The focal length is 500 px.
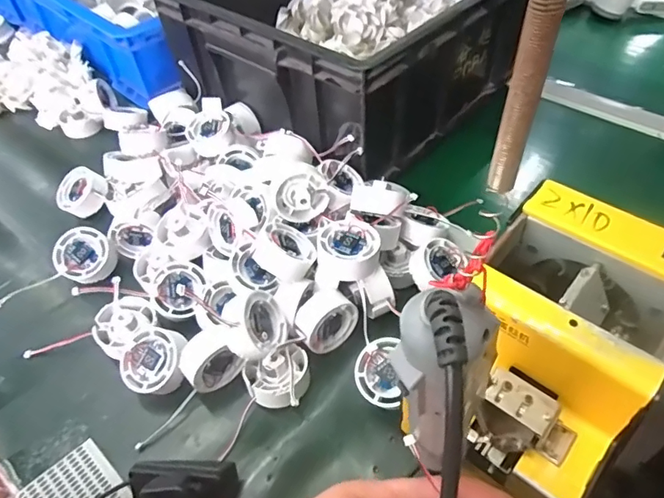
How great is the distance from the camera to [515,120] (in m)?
0.131

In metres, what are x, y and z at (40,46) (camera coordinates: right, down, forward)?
(-0.457, -0.318, 0.795)

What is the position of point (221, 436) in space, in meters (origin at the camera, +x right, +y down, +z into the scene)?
(-0.091, 0.155, 0.412)

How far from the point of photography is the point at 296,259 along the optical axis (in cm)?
43.4

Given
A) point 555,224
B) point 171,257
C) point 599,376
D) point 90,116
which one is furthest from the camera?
point 90,116

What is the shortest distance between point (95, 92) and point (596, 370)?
0.684 meters

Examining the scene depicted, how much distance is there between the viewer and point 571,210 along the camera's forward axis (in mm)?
343

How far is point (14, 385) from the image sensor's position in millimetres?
455

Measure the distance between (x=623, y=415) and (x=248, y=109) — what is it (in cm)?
51.2

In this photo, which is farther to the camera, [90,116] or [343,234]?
[90,116]

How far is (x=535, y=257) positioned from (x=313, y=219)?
216mm

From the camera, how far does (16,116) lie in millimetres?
759

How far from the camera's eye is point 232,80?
0.645 meters

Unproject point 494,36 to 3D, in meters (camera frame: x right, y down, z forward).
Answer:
(0.211, -0.276, 0.638)

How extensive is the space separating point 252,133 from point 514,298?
42.4cm

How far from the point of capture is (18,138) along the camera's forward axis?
72.2 centimetres

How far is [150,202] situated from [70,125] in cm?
28.5

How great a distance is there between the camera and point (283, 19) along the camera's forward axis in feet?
2.454

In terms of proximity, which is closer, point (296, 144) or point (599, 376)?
point (599, 376)

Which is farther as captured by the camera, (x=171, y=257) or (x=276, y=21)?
(x=276, y=21)

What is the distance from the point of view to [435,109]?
24.11 inches

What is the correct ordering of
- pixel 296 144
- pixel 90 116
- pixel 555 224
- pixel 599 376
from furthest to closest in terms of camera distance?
pixel 90 116 → pixel 296 144 → pixel 555 224 → pixel 599 376

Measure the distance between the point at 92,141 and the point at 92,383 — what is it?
404mm
